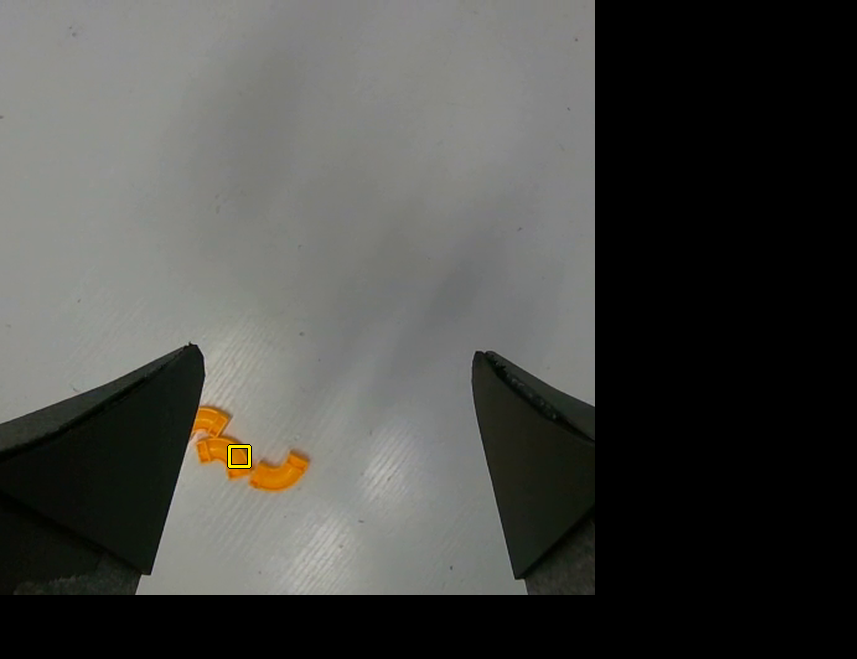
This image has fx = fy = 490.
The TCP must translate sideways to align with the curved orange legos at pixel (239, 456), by 7.7 centimeters left.
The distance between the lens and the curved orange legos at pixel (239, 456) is 34.2 centimeters.
